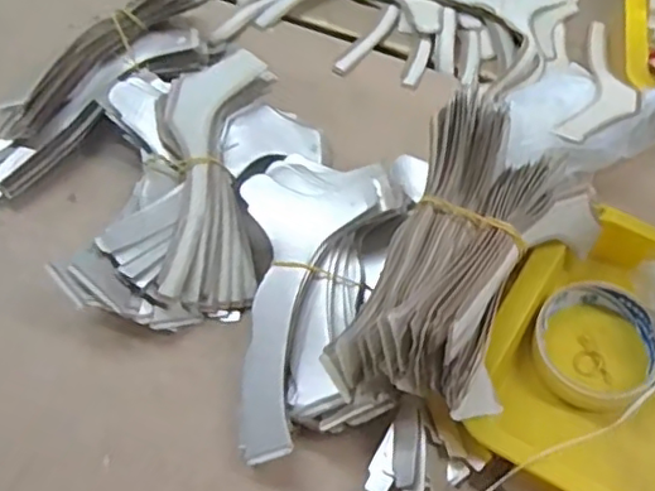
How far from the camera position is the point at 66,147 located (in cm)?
58.9

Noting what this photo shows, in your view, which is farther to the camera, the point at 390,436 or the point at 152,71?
the point at 152,71

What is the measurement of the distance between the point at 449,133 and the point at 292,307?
0.496ft

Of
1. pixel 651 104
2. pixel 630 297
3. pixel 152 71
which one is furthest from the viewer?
pixel 152 71

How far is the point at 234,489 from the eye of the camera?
0.44m

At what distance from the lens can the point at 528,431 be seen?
455 mm

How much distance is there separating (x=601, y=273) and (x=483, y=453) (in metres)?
0.17

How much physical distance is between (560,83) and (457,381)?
311mm

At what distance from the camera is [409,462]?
1.363ft

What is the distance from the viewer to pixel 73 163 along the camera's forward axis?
593 millimetres

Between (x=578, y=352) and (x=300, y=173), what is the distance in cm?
23.1

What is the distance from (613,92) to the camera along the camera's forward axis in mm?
557

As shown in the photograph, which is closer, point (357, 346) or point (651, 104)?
point (357, 346)

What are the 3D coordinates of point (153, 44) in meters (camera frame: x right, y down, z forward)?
(-0.140, -0.163, 0.607)

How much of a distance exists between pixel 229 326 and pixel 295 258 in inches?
2.92

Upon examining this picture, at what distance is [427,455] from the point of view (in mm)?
417

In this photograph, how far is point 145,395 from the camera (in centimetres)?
48.4

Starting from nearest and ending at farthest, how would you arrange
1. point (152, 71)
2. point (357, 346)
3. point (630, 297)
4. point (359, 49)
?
point (357, 346), point (630, 297), point (152, 71), point (359, 49)

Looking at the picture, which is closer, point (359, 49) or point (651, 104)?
point (651, 104)

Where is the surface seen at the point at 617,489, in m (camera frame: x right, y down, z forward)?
(0.175, 0.147, 0.418)

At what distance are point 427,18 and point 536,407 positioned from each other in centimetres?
37.6

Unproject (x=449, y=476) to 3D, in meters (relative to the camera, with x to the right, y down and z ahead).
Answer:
(0.073, 0.138, 0.424)

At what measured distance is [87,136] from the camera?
59.7 centimetres
